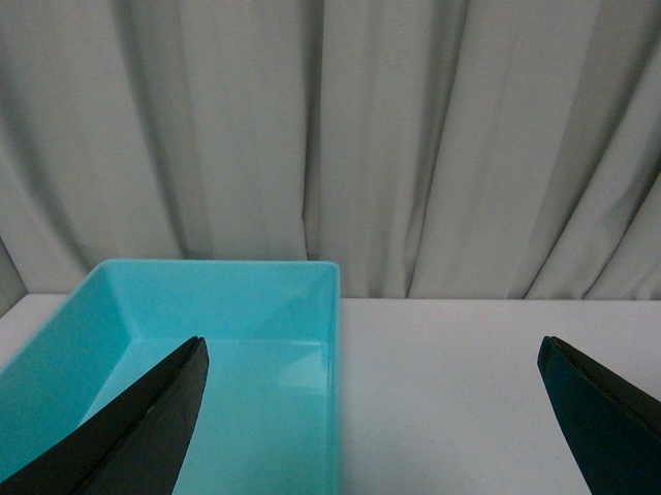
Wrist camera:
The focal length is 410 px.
<question>How far off is the teal bin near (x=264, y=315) from the hand's fingertips?</question>
<answer>About 35.4 cm</answer>
